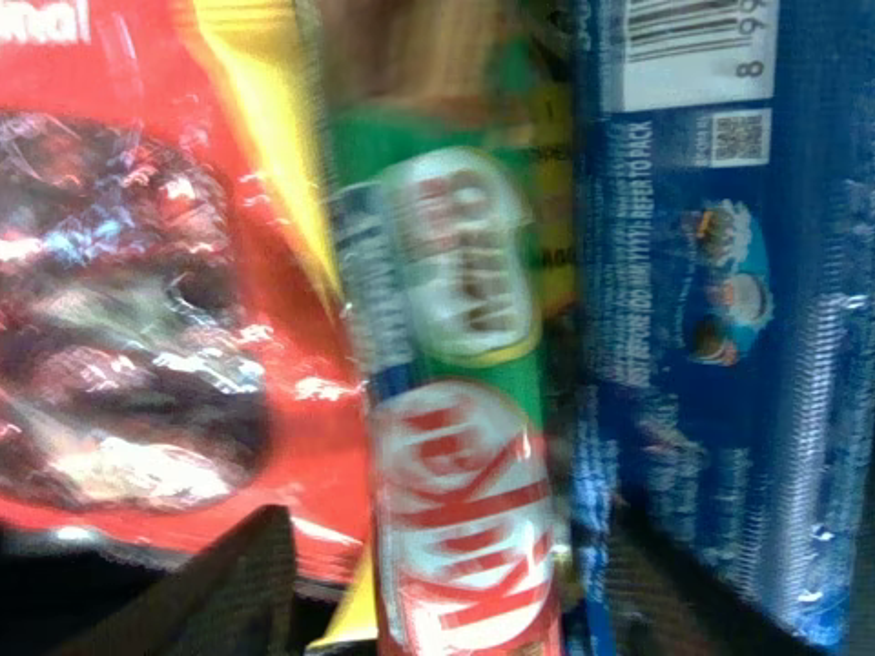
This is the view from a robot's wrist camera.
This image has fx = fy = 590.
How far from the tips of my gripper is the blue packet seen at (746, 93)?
~7.5 cm
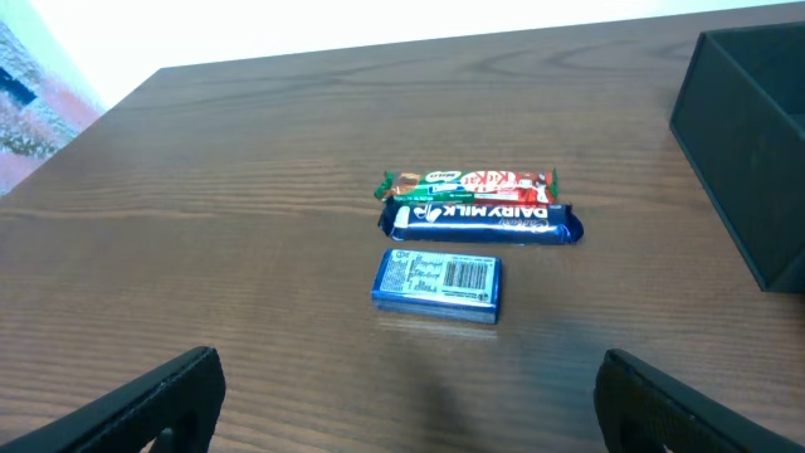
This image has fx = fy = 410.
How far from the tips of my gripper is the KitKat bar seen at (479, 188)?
~23.1 cm
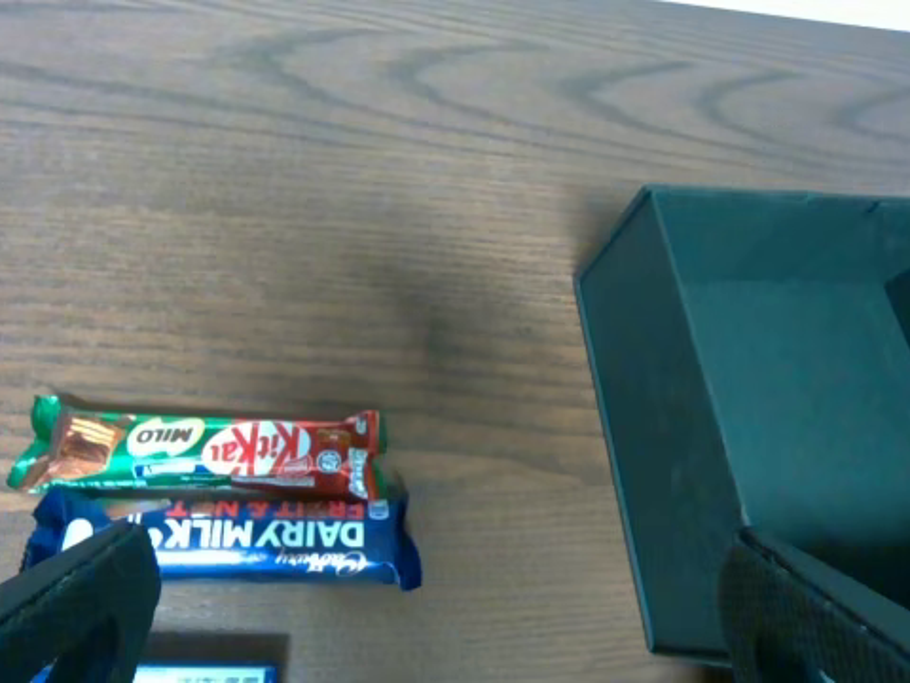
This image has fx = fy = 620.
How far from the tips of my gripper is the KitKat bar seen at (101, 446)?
~18.4 cm
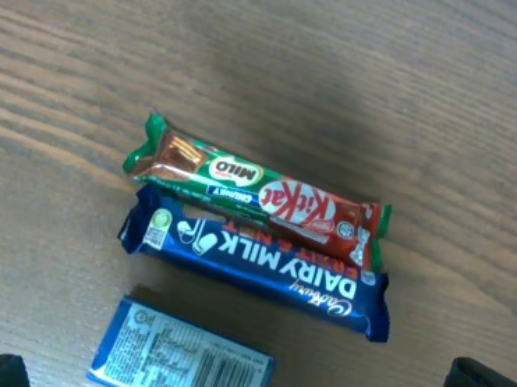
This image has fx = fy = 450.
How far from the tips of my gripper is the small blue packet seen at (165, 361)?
~11.1 cm
